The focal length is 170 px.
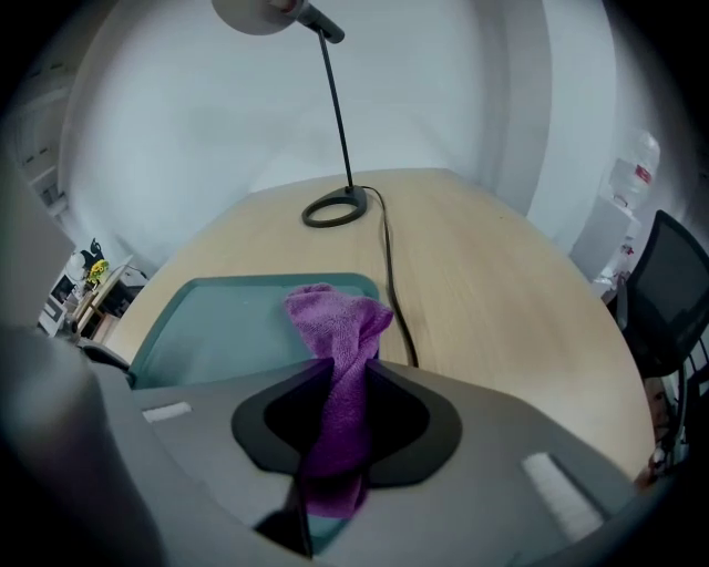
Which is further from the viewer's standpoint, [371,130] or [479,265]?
[371,130]

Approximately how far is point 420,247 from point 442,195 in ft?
0.769

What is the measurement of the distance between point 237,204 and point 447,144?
0.892 m

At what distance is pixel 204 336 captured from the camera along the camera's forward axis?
158mm

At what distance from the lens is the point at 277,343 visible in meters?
0.148

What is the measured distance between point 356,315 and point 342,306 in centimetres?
1.0

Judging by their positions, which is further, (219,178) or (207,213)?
(207,213)

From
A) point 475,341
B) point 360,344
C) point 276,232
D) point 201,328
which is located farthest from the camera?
point 276,232

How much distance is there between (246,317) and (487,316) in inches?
10.35

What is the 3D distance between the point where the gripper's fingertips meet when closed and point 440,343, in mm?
86

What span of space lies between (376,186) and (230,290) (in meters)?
0.437

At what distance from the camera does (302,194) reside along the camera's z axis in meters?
0.473

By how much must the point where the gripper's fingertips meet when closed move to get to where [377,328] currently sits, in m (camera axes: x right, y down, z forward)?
(0.023, -0.018, 0.008)

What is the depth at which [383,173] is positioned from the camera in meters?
0.550

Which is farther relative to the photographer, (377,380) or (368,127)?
(368,127)

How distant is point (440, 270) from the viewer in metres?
0.191

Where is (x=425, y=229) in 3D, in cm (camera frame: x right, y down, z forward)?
(11.8, -8.0, 25.7)

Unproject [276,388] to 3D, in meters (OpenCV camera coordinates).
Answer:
(-0.034, 0.048, 0.061)

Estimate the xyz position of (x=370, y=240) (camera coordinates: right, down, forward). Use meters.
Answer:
(0.025, -0.058, 0.253)

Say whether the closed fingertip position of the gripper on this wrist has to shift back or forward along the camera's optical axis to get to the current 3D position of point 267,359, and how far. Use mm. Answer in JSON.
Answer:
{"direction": "forward", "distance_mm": 31}

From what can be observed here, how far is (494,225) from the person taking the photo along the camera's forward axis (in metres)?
0.249

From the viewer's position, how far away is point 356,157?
0.589 meters

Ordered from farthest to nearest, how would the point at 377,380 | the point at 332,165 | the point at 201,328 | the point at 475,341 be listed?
the point at 332,165 → the point at 201,328 → the point at 475,341 → the point at 377,380

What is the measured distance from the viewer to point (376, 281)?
0.192m

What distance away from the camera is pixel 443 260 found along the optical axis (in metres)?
0.203

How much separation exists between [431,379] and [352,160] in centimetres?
74.8

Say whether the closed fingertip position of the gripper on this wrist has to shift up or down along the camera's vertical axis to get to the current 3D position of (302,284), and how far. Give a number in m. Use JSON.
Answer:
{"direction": "up", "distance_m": 0.046}
